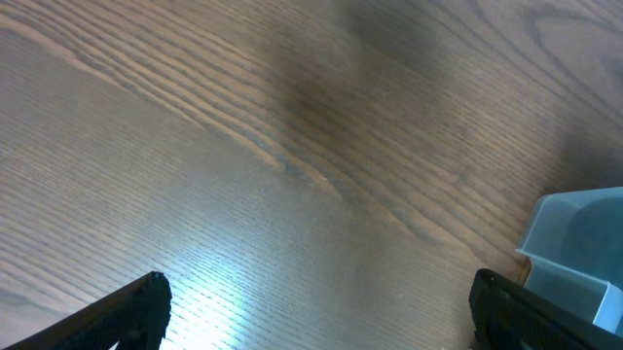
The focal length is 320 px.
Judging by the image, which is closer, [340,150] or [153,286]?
[153,286]

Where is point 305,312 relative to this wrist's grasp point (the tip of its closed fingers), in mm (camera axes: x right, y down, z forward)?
(-7, 89, 187)

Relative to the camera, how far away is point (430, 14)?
30.7 cm

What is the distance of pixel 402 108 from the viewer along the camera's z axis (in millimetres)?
300

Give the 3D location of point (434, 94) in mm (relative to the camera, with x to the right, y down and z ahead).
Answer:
(116, -78, 304)

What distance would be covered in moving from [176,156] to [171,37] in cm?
10.6

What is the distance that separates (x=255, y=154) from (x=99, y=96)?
143mm

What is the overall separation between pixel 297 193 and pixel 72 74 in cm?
22.0

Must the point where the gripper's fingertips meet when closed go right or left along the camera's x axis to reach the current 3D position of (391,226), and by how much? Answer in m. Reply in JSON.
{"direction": "right", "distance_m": 0.073}

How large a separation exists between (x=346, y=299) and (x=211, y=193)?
15.4 centimetres

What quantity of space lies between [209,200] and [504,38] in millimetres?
328

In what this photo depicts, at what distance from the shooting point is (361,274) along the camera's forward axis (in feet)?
0.950

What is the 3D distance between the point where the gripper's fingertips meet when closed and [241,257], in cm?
19.7

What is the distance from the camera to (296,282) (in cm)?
28.3

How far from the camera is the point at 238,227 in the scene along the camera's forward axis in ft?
0.916

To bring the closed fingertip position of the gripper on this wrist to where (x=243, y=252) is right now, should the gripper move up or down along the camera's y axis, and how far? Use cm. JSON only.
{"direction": "down", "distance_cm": 3.4}

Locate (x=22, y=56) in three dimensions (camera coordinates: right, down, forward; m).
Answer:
(-0.247, -0.101, 0.266)

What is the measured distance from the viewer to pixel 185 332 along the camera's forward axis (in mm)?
271

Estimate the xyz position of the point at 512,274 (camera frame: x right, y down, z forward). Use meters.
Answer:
(0.193, 0.096, 0.305)

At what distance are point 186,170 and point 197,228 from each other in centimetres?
5.2

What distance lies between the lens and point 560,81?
319mm

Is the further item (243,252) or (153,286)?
(243,252)

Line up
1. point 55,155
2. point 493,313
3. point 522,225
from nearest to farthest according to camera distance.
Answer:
1. point 493,313
2. point 55,155
3. point 522,225

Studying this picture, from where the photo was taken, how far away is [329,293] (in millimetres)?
286

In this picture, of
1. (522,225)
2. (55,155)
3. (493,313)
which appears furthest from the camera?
(522,225)

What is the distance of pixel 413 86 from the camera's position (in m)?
0.302
